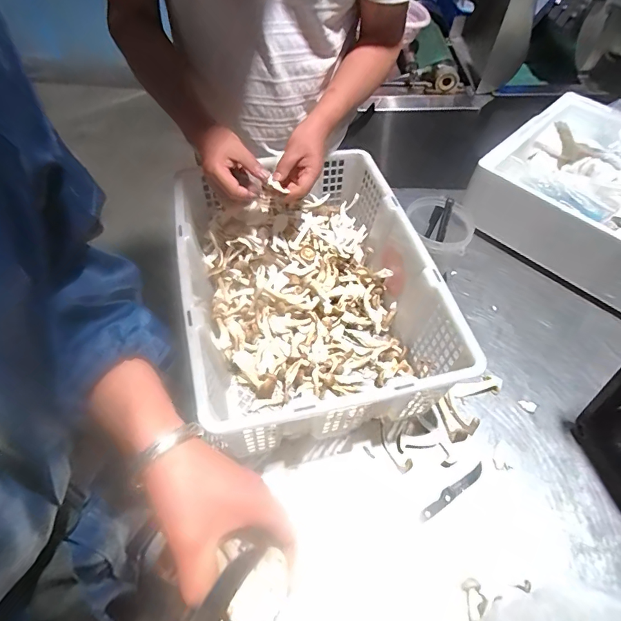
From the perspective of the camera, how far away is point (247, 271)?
73.9 centimetres

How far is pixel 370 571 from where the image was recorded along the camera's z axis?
54.3 cm

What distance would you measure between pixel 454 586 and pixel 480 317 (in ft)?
1.432

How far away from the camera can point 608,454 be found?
25.33 inches

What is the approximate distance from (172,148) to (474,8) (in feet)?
5.124

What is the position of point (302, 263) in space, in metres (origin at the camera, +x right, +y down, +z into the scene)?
(-0.014, -0.083, 0.739)

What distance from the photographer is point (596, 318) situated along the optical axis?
815 mm

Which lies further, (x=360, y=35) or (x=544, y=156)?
(x=544, y=156)

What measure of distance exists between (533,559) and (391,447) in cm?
21.9

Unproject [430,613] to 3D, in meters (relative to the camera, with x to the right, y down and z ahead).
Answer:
(0.144, 0.363, 0.519)

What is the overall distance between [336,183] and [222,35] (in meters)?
0.322

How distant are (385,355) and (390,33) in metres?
0.590

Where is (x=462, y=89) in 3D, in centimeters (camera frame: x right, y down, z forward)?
(51.4, -75.0, 139.9)

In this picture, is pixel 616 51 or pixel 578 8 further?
pixel 578 8

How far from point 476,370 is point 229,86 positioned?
60.7cm

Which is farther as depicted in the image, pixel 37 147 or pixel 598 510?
pixel 598 510

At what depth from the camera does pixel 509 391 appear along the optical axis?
704mm

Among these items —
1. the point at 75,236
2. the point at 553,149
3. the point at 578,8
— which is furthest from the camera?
the point at 578,8

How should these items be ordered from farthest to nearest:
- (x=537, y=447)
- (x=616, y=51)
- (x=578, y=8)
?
(x=578, y=8) > (x=616, y=51) > (x=537, y=447)

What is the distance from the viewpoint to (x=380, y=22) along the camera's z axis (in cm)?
75.2

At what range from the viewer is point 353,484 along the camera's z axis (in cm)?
60.7

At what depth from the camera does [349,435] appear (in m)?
0.639

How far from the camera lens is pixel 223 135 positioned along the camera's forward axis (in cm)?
62.2
